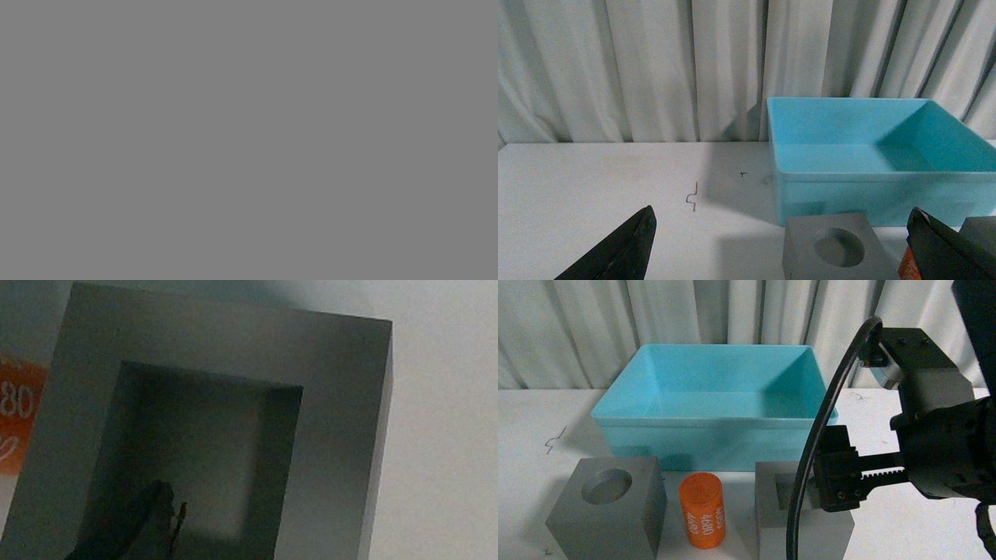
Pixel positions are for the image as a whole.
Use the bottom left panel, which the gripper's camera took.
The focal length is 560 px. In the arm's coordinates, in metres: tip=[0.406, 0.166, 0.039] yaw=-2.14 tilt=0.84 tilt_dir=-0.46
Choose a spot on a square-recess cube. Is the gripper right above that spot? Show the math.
Square-recess cube: at (324, 466)
Where the gripper would land: (380, 501)
Error right in the image ≈ -0.014 m
Error up in the image ≈ 0.007 m
Image right, in the arm's axes = (cos(yaw), sin(yaw)) = (cos(-2.14), sin(-2.14)) = (-0.539, -0.842)
Image up, in the arm's axes = (-sin(yaw), cos(yaw)) = (0.842, -0.539)
Move = error right × image right + error up × image up = -0.014 × (-0.539, -0.842) + 0.007 × (0.842, -0.539) = (0.013, 0.008) m
Goal = tip + move = (0.406, 0.166) + (0.013, 0.008) = (0.419, 0.174) m
Distance to move = √(0.013² + 0.008²) = 0.015 m
Lined up (within 0.02 m)? 0.015 < 0.02, so yes
